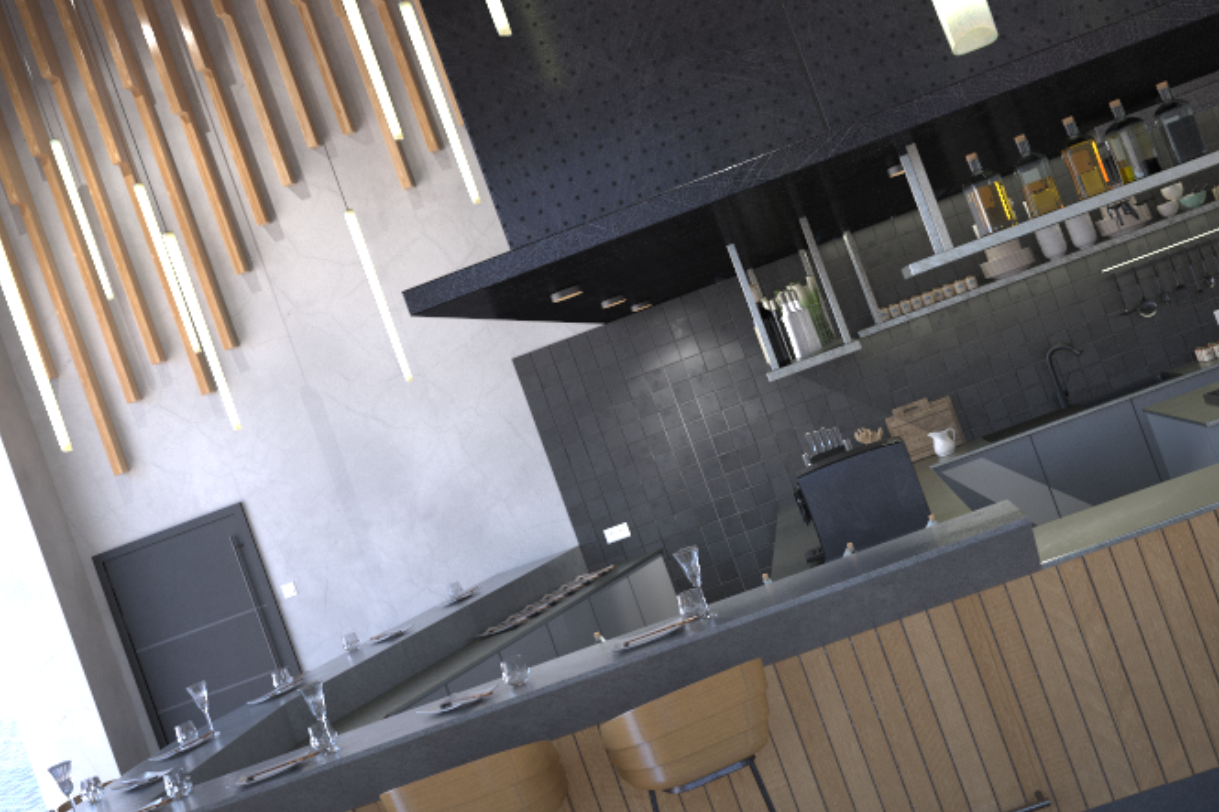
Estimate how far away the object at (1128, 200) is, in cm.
722.0
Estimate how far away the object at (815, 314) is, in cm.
902.8
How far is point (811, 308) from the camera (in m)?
8.94
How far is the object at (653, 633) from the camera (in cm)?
515.2
